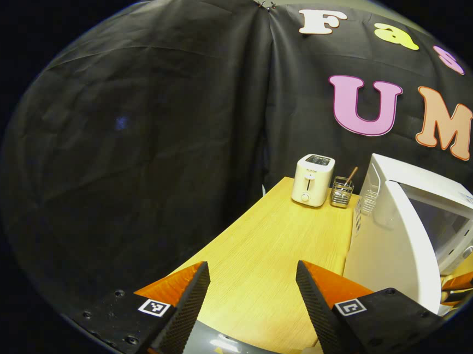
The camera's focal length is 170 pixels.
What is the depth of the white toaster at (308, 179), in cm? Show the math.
Physical size: about 12.6 cm
Opposite edges: (294, 176), (329, 184)
Apparent size = sqrt((329 - 294)^2 + (184 - 176)^2) = 36 px
Distance = focal length * physical size / apparent size = 170 * 12.6 / 36 = 59.5 cm
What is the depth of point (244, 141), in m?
0.738
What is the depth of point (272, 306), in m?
0.259
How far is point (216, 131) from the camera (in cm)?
52.2
